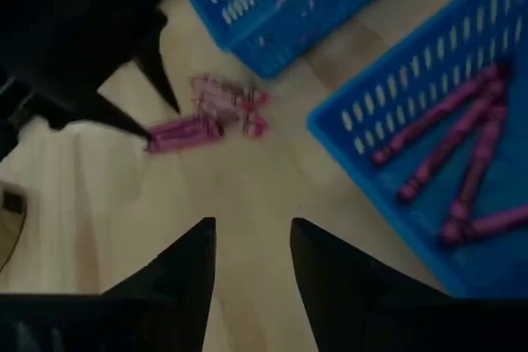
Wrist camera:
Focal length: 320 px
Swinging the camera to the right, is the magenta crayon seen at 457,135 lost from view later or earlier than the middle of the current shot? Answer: Later.
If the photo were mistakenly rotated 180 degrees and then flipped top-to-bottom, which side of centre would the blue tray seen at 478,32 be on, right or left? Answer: Left.
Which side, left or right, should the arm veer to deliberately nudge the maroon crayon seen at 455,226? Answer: Right.
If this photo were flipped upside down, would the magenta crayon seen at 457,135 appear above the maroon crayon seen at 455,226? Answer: No.
